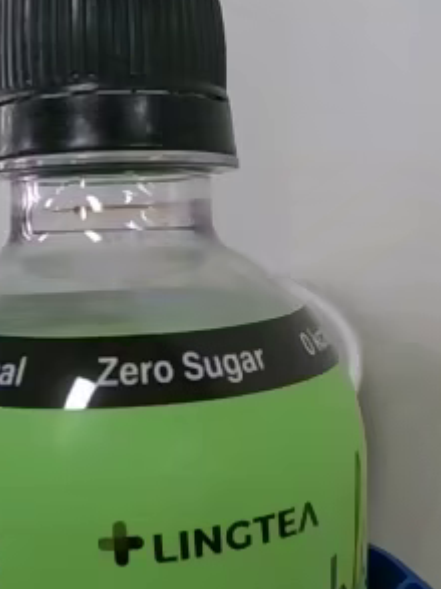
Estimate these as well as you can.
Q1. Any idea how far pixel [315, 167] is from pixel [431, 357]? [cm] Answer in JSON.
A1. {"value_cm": 12.2}

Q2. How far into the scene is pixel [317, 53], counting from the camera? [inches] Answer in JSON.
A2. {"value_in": 14.9}

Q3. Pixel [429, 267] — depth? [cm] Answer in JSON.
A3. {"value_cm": 41.0}

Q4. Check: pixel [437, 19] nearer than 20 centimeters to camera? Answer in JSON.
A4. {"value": false}

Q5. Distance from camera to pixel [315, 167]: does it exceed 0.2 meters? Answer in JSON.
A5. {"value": true}

